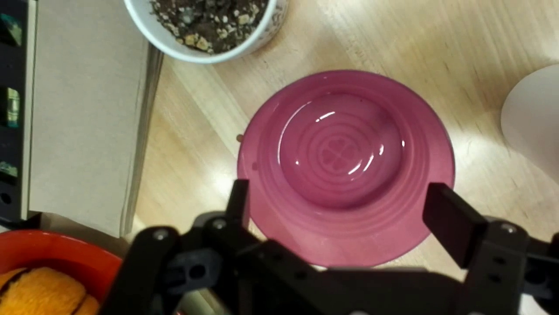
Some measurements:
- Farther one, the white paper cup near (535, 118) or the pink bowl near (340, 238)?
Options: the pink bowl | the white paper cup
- the pink bowl
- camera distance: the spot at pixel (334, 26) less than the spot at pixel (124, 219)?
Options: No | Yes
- Yes
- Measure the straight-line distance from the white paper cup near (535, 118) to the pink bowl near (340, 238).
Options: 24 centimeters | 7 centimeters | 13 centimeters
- 13 centimeters
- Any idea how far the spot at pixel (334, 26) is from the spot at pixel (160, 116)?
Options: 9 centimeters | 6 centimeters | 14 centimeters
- 14 centimeters
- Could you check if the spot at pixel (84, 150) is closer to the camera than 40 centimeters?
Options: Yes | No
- Yes
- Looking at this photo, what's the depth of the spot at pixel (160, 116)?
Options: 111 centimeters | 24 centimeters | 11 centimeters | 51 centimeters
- 24 centimeters
